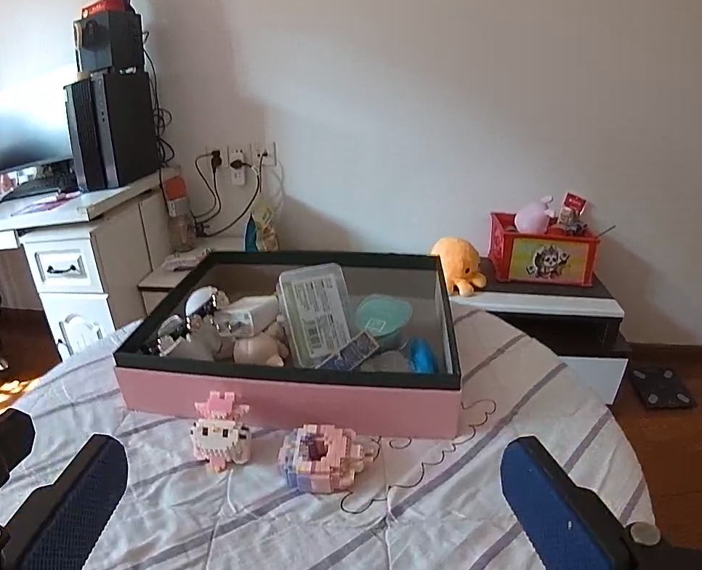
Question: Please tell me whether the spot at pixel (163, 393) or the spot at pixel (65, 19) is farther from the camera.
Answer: spot at pixel (65, 19)

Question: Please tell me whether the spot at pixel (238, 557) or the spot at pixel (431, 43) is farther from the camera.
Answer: spot at pixel (431, 43)

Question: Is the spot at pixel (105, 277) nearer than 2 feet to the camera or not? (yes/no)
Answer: No.

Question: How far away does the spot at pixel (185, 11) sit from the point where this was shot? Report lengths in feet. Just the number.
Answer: 4.2

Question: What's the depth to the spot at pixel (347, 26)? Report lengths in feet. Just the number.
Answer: 4.2

